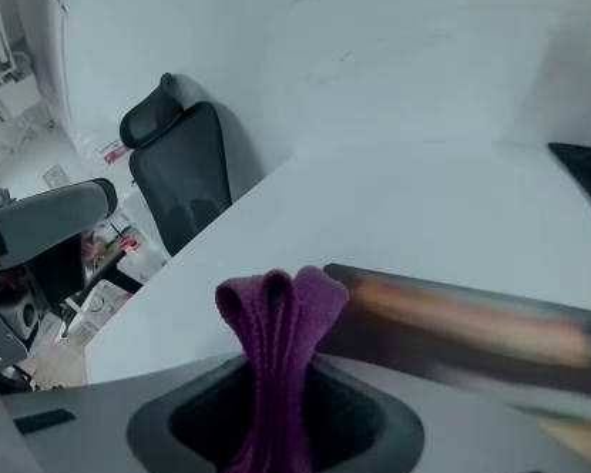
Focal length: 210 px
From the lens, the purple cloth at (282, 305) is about 0.095 meters away.
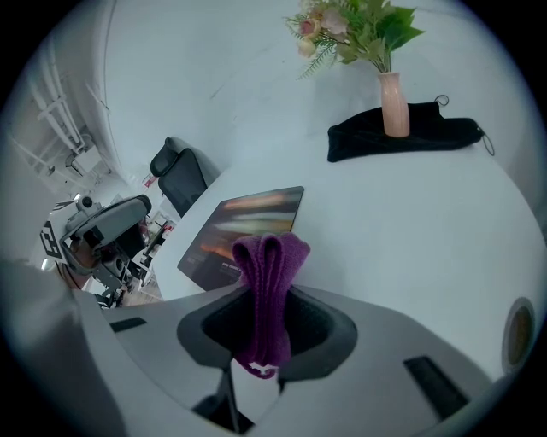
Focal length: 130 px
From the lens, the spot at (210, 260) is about 0.205 meters away.
